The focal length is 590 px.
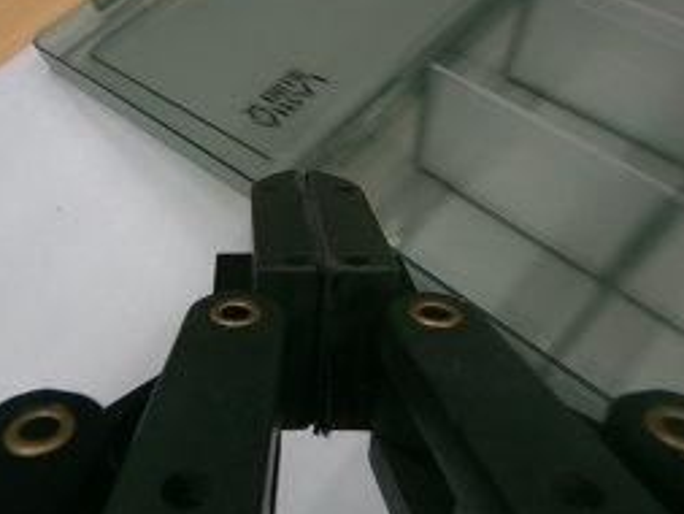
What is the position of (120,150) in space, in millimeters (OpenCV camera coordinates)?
(-77, -37, 193)

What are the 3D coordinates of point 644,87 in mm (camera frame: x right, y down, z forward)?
(83, -47, 174)

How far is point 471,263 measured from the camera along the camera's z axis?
170 millimetres

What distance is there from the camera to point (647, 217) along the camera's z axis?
14.1 cm

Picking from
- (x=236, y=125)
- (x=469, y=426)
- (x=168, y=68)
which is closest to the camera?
(x=469, y=426)

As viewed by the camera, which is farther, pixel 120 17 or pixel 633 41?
pixel 120 17

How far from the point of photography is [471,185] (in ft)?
0.575

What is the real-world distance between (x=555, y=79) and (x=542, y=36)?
0.015m

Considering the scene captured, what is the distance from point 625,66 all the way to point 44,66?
0.200 m

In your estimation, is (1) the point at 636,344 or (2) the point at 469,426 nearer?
(2) the point at 469,426

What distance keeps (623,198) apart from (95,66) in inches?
6.89

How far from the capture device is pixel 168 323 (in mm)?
163

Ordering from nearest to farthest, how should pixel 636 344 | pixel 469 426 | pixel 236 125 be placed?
pixel 469 426 < pixel 636 344 < pixel 236 125

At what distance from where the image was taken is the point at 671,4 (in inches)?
8.02

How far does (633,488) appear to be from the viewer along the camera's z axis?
0.182ft

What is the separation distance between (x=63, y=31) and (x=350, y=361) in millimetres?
196

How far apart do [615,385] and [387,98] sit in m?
0.094

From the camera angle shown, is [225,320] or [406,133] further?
[406,133]

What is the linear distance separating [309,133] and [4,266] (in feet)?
0.342

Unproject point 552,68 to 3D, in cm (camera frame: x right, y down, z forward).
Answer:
(6.4, -5.8, 18.9)

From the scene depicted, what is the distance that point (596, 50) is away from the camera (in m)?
0.175

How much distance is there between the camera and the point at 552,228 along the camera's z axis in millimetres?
165

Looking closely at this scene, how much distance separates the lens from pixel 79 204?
0.599 feet
